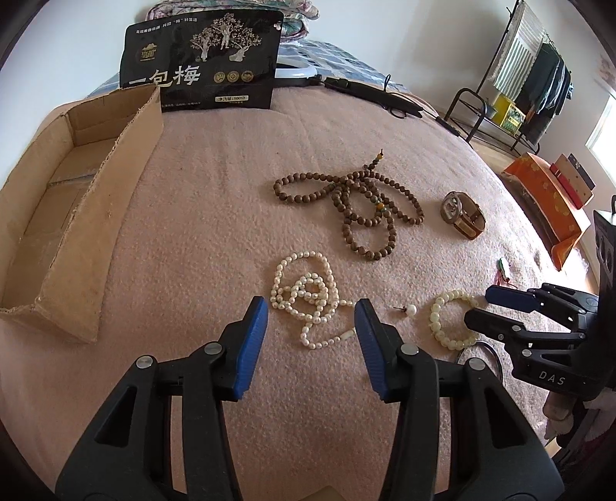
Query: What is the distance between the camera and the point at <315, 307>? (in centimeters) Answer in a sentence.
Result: I'd estimate 14.9 centimeters.
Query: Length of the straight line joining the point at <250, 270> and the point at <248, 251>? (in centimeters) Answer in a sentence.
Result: I'd say 1.5 centimeters.
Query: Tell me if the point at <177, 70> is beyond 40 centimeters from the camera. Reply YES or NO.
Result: NO.
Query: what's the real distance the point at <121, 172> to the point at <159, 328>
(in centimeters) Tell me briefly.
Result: Estimated: 11.6 centimeters.
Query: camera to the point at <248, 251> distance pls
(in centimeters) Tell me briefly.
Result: Estimated at 16.1 centimeters.
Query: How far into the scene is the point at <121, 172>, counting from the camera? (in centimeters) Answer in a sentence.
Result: It's about 13.1 centimeters away.
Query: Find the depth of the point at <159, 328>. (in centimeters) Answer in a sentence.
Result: The camera is 11.7 centimeters from the point at <159, 328>.
